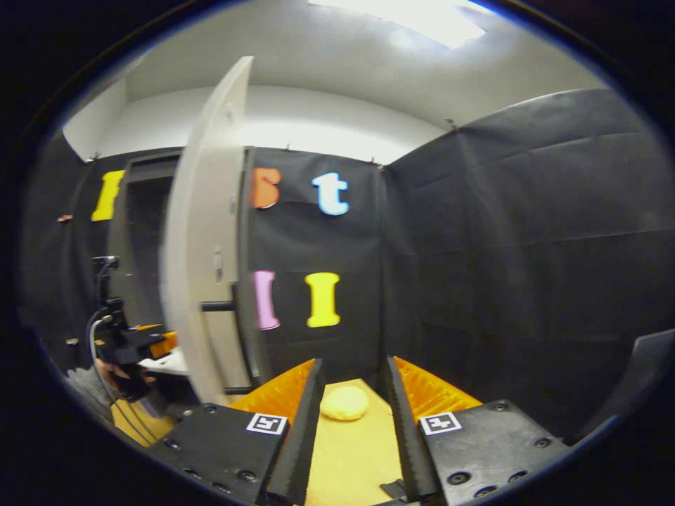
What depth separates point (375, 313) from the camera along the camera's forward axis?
1254mm

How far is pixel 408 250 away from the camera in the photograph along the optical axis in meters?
1.14

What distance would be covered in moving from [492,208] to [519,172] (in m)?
0.20

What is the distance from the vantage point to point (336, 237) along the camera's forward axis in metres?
1.23

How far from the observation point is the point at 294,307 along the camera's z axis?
42.92 inches

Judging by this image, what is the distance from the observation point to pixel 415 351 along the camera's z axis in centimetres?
102.2

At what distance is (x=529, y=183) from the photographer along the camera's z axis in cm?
53.7

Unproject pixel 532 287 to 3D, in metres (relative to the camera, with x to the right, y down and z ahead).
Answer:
(0.643, 0.128, 0.528)

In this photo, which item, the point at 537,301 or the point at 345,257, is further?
the point at 345,257

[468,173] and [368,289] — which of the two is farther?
[368,289]

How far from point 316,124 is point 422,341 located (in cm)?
193.3

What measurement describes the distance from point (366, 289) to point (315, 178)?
0.79 meters

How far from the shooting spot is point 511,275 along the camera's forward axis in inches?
24.12

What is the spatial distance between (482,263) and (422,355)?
0.61 m

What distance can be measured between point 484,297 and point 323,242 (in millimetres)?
839

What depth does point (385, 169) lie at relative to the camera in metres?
1.40

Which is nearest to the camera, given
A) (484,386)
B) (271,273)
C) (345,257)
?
(484,386)

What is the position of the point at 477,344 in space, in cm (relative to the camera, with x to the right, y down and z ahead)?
(55.1, 41.6, 70.0)

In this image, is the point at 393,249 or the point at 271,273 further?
the point at 393,249

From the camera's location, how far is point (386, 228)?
1.34m

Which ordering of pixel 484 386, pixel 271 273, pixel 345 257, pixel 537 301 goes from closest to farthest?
pixel 537 301, pixel 484 386, pixel 271 273, pixel 345 257

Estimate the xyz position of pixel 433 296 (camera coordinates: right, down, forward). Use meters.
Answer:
(0.445, 0.232, 0.957)

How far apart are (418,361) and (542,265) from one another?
812 mm
